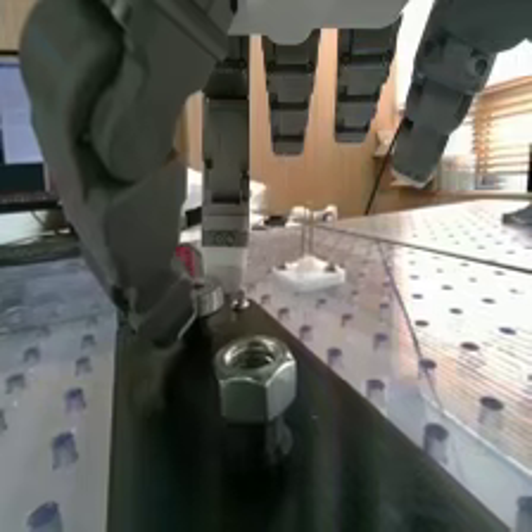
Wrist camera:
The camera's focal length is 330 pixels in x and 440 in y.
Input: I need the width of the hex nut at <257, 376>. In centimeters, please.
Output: Maybe 1.8 centimeters.
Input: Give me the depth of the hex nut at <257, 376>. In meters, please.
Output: Roughly 0.073 meters from the viewpoint.
